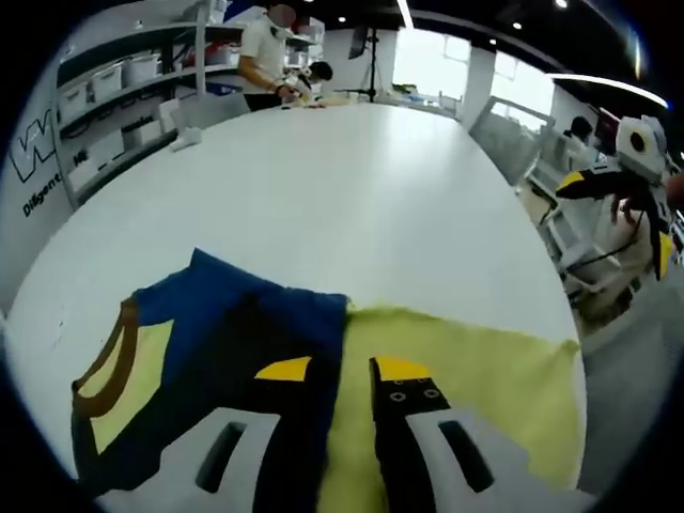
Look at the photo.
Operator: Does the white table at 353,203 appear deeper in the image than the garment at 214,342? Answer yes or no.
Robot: yes
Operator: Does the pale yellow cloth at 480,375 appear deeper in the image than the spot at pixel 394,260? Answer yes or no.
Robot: no
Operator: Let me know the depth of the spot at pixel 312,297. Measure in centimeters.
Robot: 15.9
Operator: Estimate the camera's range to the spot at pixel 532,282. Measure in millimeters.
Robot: 193
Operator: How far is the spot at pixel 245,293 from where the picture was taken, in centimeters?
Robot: 16.3
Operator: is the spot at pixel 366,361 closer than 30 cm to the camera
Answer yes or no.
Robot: yes
